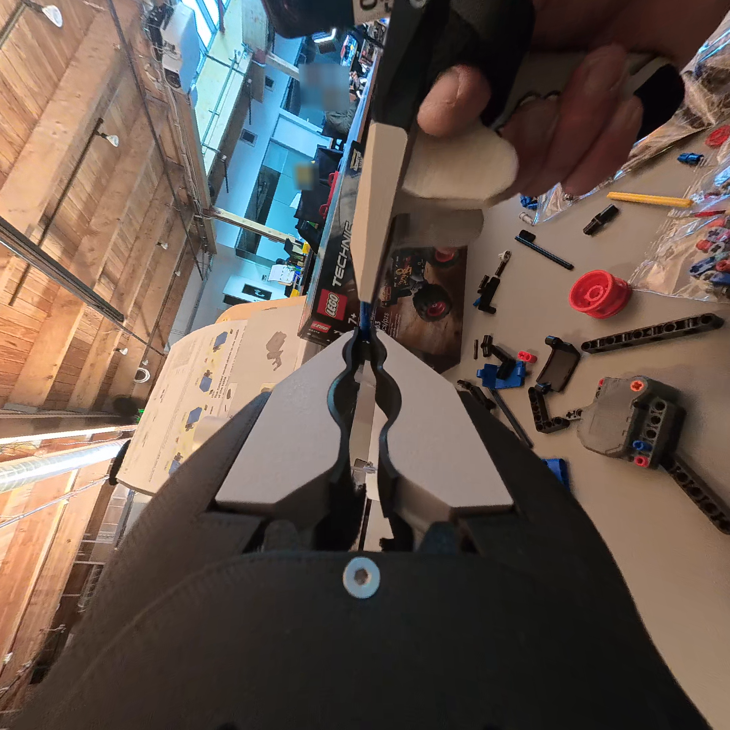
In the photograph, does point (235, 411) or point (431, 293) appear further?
point (235, 411)

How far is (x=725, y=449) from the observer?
154 millimetres

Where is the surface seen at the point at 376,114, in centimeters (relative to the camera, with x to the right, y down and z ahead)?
(0.4, -9.3, 11.3)

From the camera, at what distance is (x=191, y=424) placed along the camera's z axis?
18.31 inches

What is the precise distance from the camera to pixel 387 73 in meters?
0.108

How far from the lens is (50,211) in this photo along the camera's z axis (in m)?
3.249

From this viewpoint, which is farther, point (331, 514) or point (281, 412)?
point (331, 514)

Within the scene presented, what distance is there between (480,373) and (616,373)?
0.112m

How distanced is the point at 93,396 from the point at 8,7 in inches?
166.21

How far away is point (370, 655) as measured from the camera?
0.041 meters

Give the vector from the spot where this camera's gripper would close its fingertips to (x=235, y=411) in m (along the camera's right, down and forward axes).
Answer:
(-0.184, 0.081, 0.283)

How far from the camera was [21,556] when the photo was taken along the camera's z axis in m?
4.057

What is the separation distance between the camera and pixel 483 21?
102 mm

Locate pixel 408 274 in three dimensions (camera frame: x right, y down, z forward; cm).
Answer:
(5.3, -11.2, 37.9)

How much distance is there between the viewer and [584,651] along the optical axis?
0.042 meters

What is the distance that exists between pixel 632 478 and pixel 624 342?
8.6cm

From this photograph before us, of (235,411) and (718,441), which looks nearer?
(718,441)

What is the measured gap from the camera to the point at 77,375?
457.6 centimetres

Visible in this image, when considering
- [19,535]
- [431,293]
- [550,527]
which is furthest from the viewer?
[19,535]

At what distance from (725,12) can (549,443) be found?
232 millimetres

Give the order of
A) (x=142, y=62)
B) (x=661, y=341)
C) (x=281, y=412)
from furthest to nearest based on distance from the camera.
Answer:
(x=142, y=62), (x=661, y=341), (x=281, y=412)

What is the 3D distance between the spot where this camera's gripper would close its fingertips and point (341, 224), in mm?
259

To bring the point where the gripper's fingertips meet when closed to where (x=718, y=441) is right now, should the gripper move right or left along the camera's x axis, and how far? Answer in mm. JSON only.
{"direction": "right", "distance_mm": 181}

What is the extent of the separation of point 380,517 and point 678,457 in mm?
378

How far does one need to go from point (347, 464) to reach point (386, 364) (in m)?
0.042

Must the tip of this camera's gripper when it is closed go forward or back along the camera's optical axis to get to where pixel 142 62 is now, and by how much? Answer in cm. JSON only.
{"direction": "forward", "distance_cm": 342.4}

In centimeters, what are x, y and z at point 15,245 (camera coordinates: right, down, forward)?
(-279.7, -95.7, 245.0)
